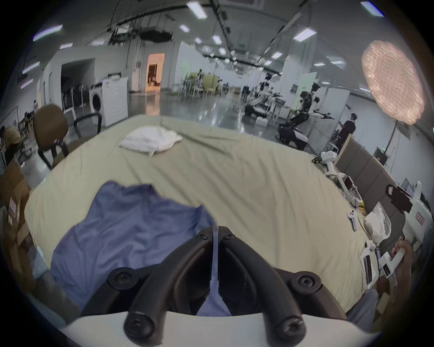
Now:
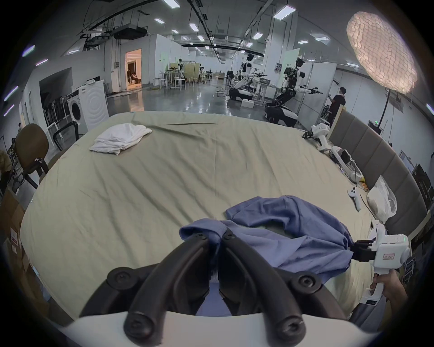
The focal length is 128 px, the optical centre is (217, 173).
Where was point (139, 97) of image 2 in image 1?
[156, 99]
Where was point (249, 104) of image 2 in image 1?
[263, 122]
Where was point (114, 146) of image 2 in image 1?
[148, 147]
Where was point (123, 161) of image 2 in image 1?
[158, 163]
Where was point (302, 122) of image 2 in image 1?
[312, 145]
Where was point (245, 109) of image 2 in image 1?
[258, 127]
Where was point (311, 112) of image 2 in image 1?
[321, 136]
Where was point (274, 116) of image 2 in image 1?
[286, 137]
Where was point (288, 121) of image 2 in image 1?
[299, 144]
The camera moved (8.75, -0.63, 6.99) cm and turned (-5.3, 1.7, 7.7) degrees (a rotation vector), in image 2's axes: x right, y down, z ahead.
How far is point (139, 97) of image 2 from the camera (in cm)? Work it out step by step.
Same point in image 1: (156, 99)
Lens distortion: too large to triangulate
Depth ≈ 328.4 cm
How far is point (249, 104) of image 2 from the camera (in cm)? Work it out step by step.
Same point in image 1: (263, 122)
Lens distortion: too large to triangulate
Depth ≈ 292.9 cm
